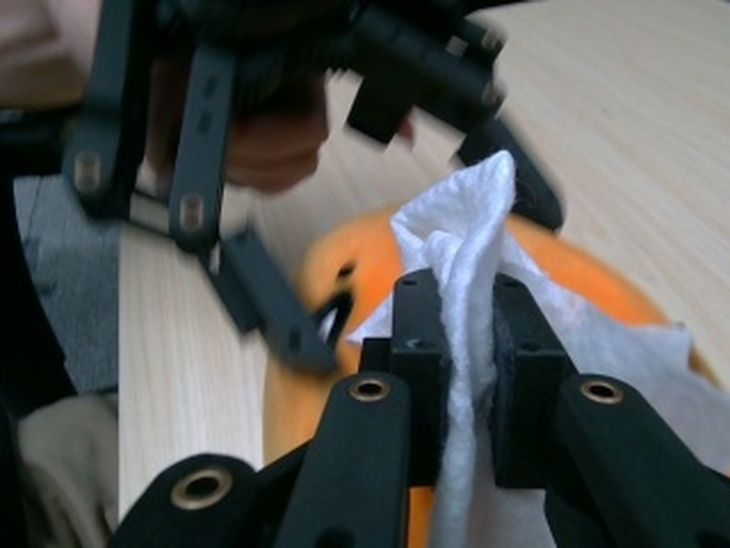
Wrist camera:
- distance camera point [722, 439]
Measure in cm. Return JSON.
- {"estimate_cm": 9.8}
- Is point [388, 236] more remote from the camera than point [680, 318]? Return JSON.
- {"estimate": false}
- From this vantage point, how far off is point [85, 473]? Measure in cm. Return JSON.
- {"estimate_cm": 29.5}
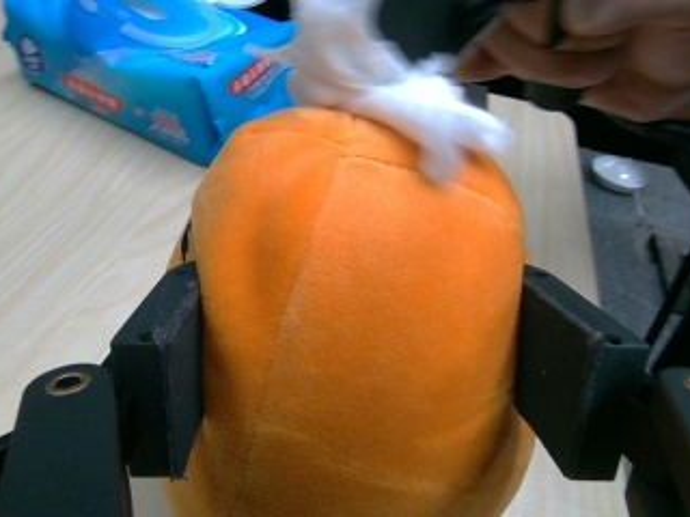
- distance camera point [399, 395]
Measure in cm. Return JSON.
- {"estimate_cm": 7.5}
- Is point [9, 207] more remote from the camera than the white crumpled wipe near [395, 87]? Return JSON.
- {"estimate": true}
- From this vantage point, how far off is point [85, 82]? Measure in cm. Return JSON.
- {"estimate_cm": 30.5}
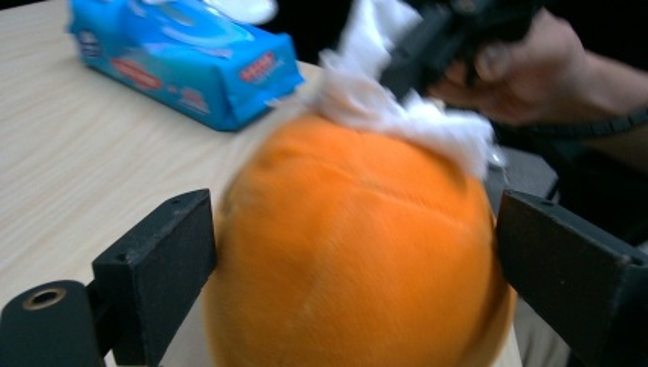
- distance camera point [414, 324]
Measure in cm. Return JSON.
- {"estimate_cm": 8.3}
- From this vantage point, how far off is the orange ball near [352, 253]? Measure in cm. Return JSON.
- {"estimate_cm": 8.4}
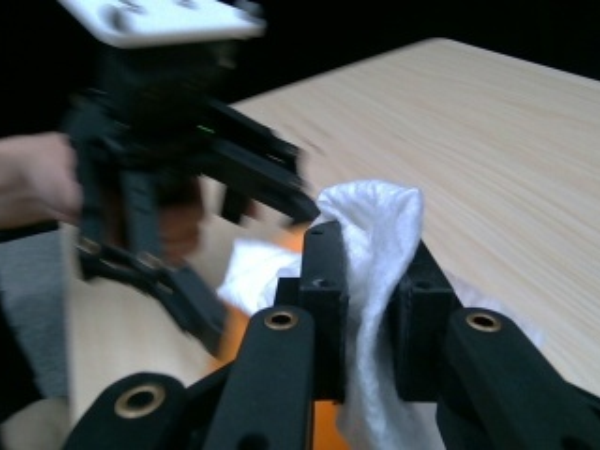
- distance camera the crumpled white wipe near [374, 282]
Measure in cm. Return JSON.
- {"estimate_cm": 8.5}
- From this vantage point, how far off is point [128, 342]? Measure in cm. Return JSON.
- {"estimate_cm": 27.9}
